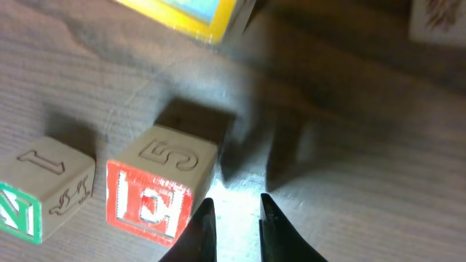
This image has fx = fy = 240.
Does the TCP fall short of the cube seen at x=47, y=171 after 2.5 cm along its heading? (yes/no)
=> No
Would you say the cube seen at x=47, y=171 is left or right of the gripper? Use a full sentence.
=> In the photo, the cube seen at x=47, y=171 is found to the left of the gripper.
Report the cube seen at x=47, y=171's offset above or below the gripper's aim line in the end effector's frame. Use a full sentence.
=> In the gripper's frame, the cube seen at x=47, y=171 sits relative to its pointing line, up or down, at 1.3 cm up.
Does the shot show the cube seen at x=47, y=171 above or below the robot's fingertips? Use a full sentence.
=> In the shot, the cube seen at x=47, y=171 is above the robot's fingertips.
